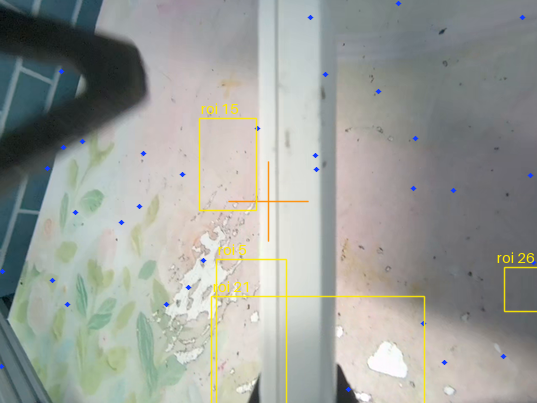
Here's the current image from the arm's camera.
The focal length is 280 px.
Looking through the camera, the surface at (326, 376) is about 52 millimeters away.
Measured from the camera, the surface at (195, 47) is 297 millimeters away.
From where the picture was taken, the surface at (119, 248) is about 318 millimeters away.
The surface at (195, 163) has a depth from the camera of 270 millimeters.
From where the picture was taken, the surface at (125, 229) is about 317 millimeters away.
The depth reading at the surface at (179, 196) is 275 millimeters.
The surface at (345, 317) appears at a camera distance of 169 millimeters.
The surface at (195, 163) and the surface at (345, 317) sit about 180 millimeters from each other.
